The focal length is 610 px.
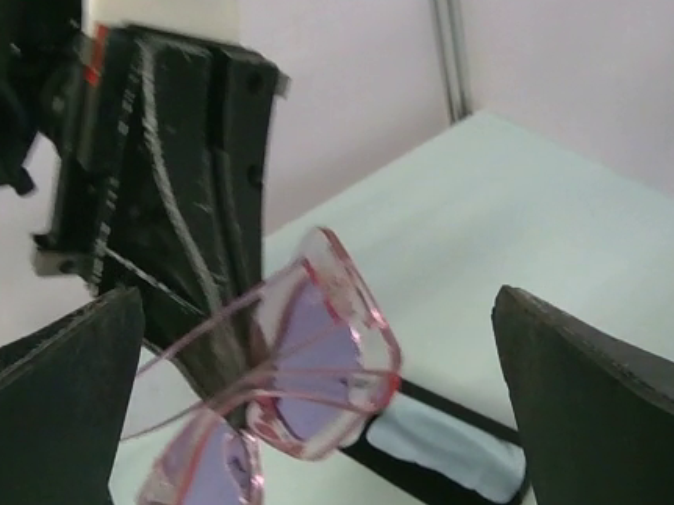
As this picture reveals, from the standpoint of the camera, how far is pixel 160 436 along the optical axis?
66.5cm

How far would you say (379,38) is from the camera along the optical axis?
0.85 meters

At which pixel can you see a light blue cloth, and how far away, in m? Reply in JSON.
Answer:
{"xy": [448, 447], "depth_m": 0.564}

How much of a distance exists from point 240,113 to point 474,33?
72.8cm

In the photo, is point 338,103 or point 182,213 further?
point 338,103

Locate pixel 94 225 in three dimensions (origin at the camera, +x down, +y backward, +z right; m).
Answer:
(-0.010, -0.223, -0.090)

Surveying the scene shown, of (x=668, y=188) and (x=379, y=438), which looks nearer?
(x=379, y=438)

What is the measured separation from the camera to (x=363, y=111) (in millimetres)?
898

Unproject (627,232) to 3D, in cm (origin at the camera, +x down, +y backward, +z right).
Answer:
(-2.3, -69.9, 33.0)

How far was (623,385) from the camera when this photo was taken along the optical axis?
0.09 meters

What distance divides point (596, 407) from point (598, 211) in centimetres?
69.7

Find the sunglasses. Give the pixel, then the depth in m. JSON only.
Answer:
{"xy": [311, 376], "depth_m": 0.156}

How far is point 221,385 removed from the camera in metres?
0.19

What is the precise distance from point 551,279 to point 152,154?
22.36 inches

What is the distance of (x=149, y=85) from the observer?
0.637 ft

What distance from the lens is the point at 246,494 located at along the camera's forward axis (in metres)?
0.20

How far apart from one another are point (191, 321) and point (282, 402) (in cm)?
5.1

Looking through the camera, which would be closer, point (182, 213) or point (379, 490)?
point (182, 213)

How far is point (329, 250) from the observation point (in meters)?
0.15
